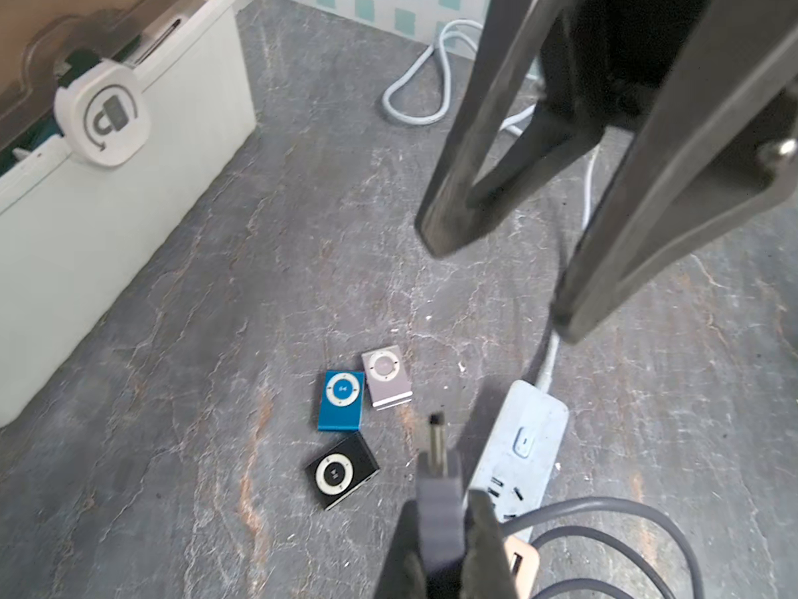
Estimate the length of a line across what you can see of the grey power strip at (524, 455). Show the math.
Actual size ~ 4.5 cm
Endpoints: (487, 440), (553, 468)
Apparent size = sqrt((553 - 487)**2 + (468 - 440)**2) = 72 px
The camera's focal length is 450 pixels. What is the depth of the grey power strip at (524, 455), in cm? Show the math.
Depth = focal length * actual size / apparent size = 450 * 4.5 / 72 = 28.1 cm
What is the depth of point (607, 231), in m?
0.085
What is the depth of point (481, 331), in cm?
36.5
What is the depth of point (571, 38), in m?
0.115
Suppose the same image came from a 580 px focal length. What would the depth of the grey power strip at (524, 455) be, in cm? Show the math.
Depth = focal length * actual size / apparent size = 580 * 4.5 / 72 = 36.2 cm
